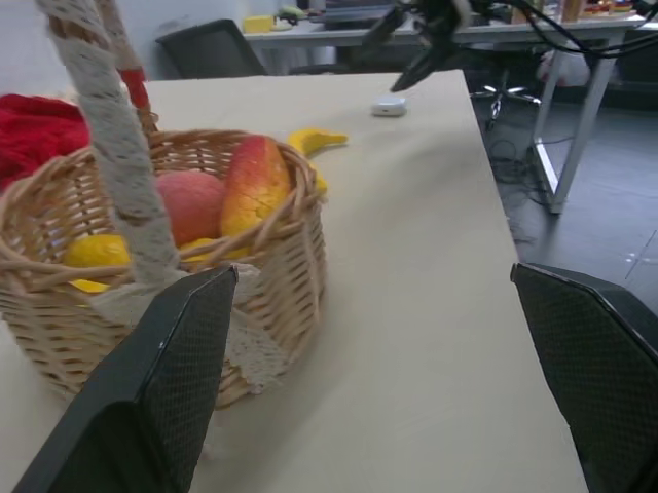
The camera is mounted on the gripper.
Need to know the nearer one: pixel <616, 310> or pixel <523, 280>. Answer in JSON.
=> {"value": "pixel <616, 310>"}
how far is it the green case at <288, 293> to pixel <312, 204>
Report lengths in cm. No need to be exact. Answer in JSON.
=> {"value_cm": null}
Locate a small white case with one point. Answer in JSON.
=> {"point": [388, 104]}
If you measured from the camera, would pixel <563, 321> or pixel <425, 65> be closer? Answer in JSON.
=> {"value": "pixel <563, 321>"}
